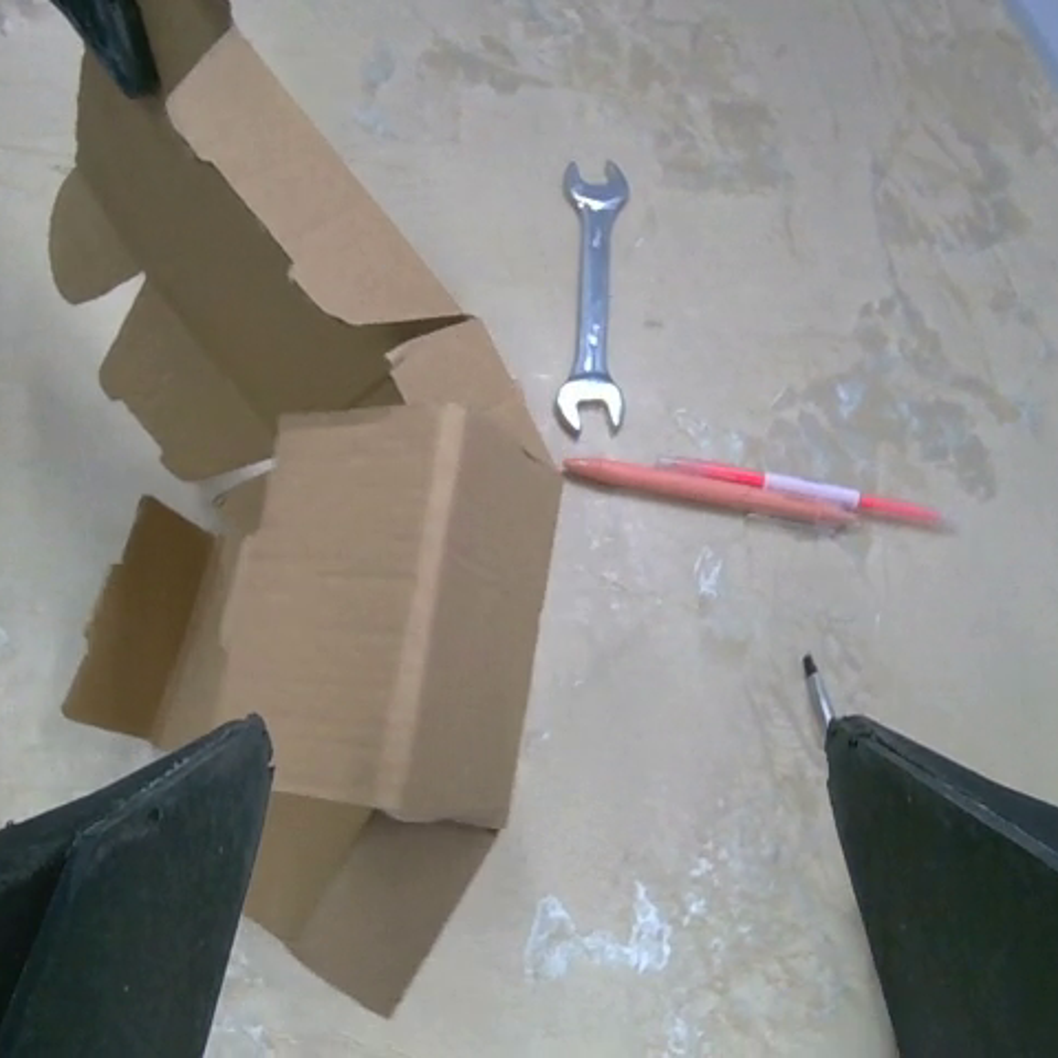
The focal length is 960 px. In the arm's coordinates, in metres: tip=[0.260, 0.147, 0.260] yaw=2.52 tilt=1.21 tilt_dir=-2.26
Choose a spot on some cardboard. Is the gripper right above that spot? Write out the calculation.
Cardboard: pixel (333, 616)
Where the gripper would land: (499, 777)
Offset right in the picture ≈ -0.037 m
Offset up in the picture ≈ 0.030 m
Picture right, in the arm's axes = (cos(yaw), sin(yaw)) = (cos(2.52), sin(2.52)) = (-0.813, 0.582)
Picture up, in the arm's axes = (-sin(yaw), cos(yaw)) = (-0.582, -0.813)
Move = offset right * picture right + offset up * picture up = -0.037 * (-0.813, 0.582) + 0.030 * (-0.582, -0.813) = (0.013, -0.046) m
Goal = tip + move = (0.260, 0.147) + (0.013, -0.046) = (0.273, 0.101) m
Length of the move = sqrt(0.013^2 + (-0.046)^2) = 0.048 m
Lined up (within 0.02 m)? 0.048 >= 0.02, so no
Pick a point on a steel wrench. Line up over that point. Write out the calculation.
Steel wrench: pixel (600, 199)
Where the gripper would land: (499, 777)
Offset right in the picture ≈ 0.069 m
Offset up in the picture ≈ 0.338 m
Picture right, in the arm's axes = (cos(yaw), sin(yaw)) = (cos(2.52), sin(2.52)) = (-0.813, 0.582)
Picture up, in the arm's axes = (-sin(yaw), cos(yaw)) = (-0.582, -0.813)
Move = offset right * picture right + offset up * picture up = 0.069 * (-0.813, 0.582) + 0.338 * (-0.582, -0.813) = (-0.253, -0.235) m
Goal = tip + move = (0.260, 0.147) + (-0.253, -0.235) = (0.007, -0.088) m
Length of the move = sqrt((-0.253)^2 + (-0.235)^2) = 0.345 m
Lined up before the move (within 0.02 m)? 0.345 >= 0.02, so no
